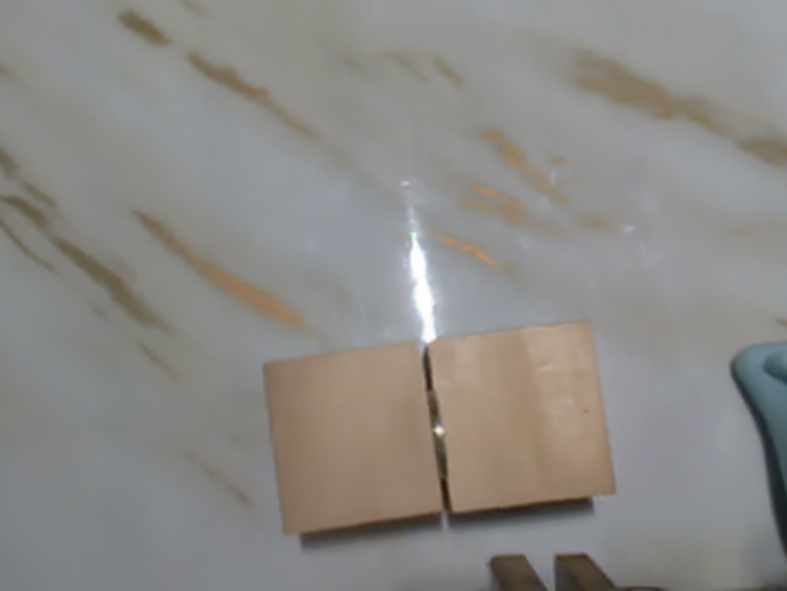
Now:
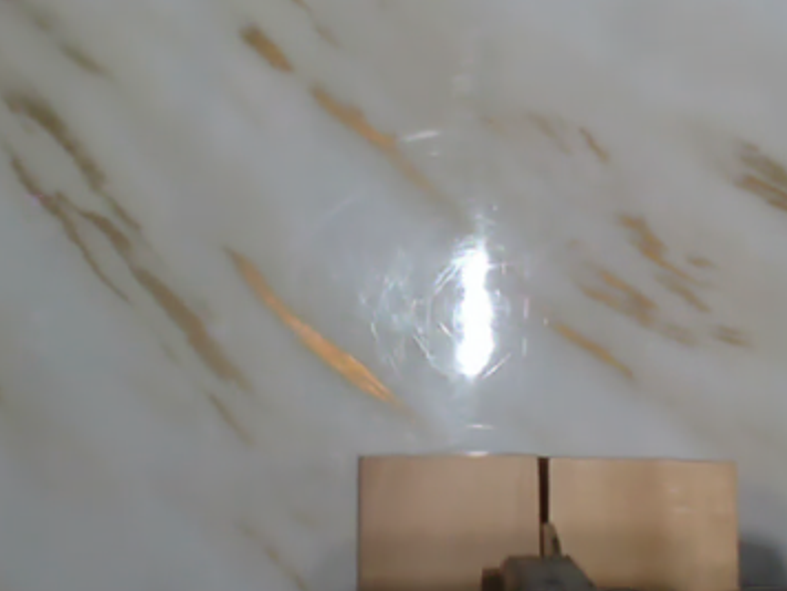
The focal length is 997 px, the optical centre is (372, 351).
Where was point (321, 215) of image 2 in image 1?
[215, 169]
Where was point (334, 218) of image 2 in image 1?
[227, 169]
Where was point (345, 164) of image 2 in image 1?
[230, 120]
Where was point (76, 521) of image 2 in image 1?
[34, 470]
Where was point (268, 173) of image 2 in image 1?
[162, 139]
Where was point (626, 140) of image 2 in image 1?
[476, 62]
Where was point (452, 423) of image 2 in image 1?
[356, 336]
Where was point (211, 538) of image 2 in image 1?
[156, 468]
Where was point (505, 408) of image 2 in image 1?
[401, 315]
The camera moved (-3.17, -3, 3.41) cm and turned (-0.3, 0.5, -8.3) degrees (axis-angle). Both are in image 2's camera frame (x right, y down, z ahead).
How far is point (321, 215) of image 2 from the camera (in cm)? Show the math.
In image 1: (215, 169)
Lens distortion: small
Without the rotation = (215, 169) rotated by (0.3, -0.5, 8.3) degrees = (234, 142)
Parallax in x = 234 - 321 = -87 px
Pixels from centre = 234 - 372 = -138 px
Depth = (focal length * move right - pixels from centre * move ahead) / parallax = (997 * (-3.17) - (-138) * 3.41) / (-87) = (-3160.49 - (-470.58)) / (-87) = -2689.91 / (-87) = 30.9 cm
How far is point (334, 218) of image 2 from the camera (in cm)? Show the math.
In image 1: (227, 169)
Lens distortion: small
Without the rotation = (227, 169) rotated by (0.3, -0.5, 8.3) degrees = (246, 144)
Parallax in x = 246 - 334 = -88 px
Pixels from centre = 246 - 372 = -126 px
Depth = (focal length * move right - pixels from centre * move ahead) / parallax = (997 * (-3.17) - (-126) * 3.41) / (-88) = (-3160.49 - (-429.66)) / (-88) = -2730.83 / (-88) = 31.0 cm
